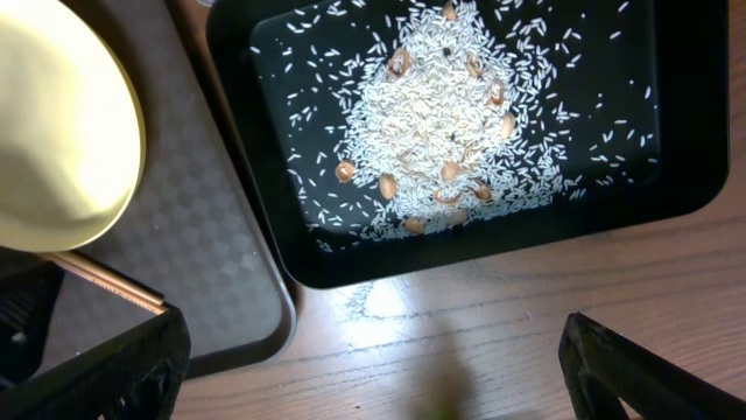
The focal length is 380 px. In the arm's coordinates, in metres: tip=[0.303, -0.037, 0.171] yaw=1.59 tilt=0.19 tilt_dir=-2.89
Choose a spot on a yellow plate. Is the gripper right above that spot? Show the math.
Yellow plate: at (71, 114)
Where the gripper would land: (382, 195)
Error right in the image ≈ -0.222 m
Error up in the image ≈ 0.055 m
Image right, in the arm's axes = (cos(yaw), sin(yaw)) = (cos(1.59), sin(1.59)) = (-0.019, 1.000)
Image up, in the arm's axes = (-sin(yaw), cos(yaw)) = (-1.000, -0.019)
Move = error right * image right + error up * image up = -0.222 * (-0.019, 1.000) + 0.055 * (-1.000, -0.019) = (-0.051, -0.223) m
Goal = tip + move = (0.303, -0.037) + (-0.051, -0.223) = (0.252, -0.260) m
Length of the move = sqrt((-0.051)^2 + (-0.223)^2) = 0.229 m
Lined up (within 0.02 m)? 0.229 >= 0.02, so no
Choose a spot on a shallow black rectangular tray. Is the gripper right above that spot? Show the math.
Shallow black rectangular tray: at (684, 62)
Where the gripper would land: (382, 195)
Error right in the image ≈ 0.177 m
Error up in the image ≈ 0.087 m
Image right, in the arm's axes = (cos(yaw), sin(yaw)) = (cos(1.59), sin(1.59)) = (-0.019, 1.000)
Image up, in the arm's axes = (-sin(yaw), cos(yaw)) = (-1.000, -0.019)
Move = error right * image right + error up * image up = 0.177 * (-0.019, 1.000) + 0.087 * (-1.000, -0.019) = (-0.090, 0.175) m
Goal = tip + move = (0.303, -0.037) + (-0.090, 0.175) = (0.213, 0.138) m
Length of the move = sqrt((-0.090)^2 + 0.175^2) = 0.197 m
Lined up (within 0.02 m)? 0.197 >= 0.02, so no
